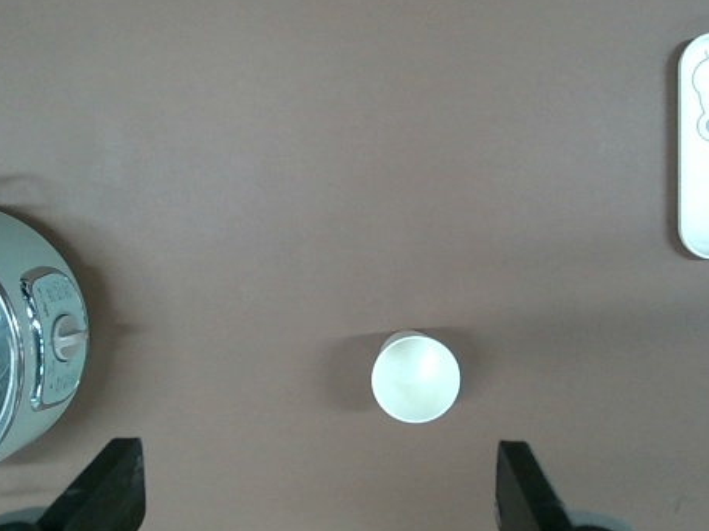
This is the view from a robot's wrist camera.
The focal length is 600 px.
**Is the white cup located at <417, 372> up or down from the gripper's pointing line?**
Down.

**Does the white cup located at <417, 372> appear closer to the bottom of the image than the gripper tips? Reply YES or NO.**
NO.

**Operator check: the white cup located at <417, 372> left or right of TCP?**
Right.

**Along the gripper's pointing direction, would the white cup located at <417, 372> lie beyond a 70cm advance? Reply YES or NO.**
NO.

